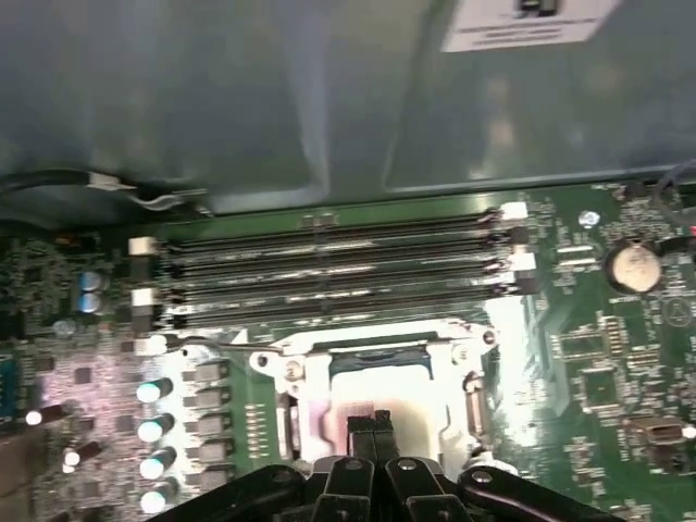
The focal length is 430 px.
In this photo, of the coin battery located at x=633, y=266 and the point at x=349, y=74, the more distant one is the coin battery located at x=633, y=266.
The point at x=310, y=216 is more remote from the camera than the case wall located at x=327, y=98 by 82 mm.
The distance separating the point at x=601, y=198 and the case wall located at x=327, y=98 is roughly 147 mm.
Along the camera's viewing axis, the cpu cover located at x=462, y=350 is 175 mm out.
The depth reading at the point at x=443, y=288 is 182 mm.
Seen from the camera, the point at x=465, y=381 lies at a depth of 173 mm.
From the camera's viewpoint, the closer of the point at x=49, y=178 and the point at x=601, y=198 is the point at x=49, y=178.
